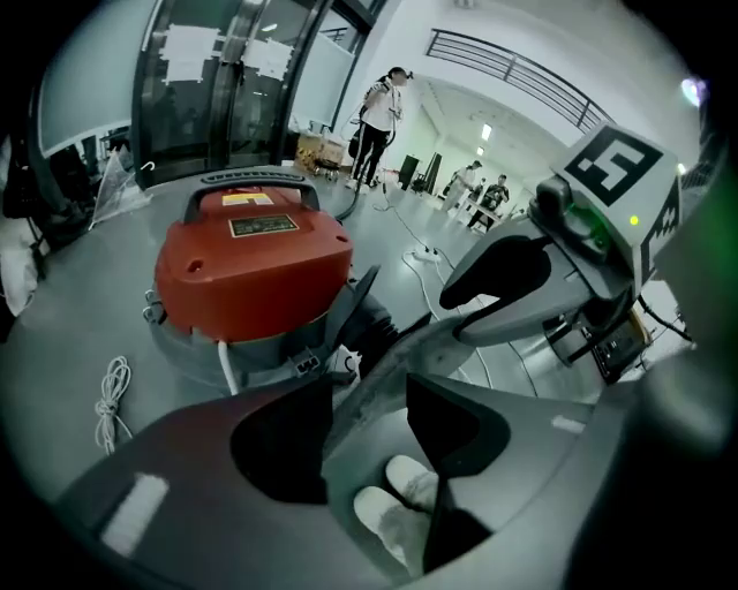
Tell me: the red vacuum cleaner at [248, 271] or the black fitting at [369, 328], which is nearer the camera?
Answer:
The red vacuum cleaner.
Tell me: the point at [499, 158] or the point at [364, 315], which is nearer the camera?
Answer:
The point at [364, 315].
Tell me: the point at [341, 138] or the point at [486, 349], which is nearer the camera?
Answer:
The point at [486, 349].
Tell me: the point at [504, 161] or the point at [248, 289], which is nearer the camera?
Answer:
The point at [248, 289].
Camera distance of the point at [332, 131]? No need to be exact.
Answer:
229 centimetres.
